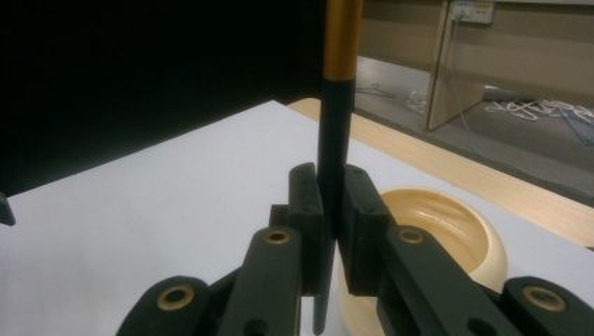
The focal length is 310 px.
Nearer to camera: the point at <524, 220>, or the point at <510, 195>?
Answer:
point at <524, 220>
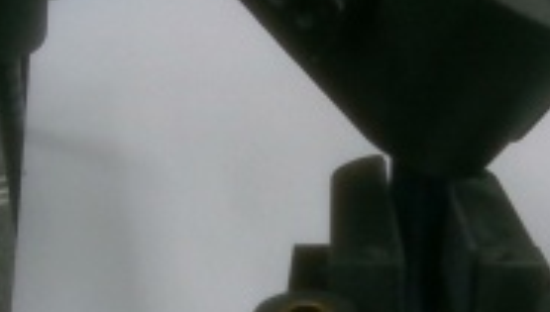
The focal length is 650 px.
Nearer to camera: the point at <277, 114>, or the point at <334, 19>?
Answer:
point at <334, 19>
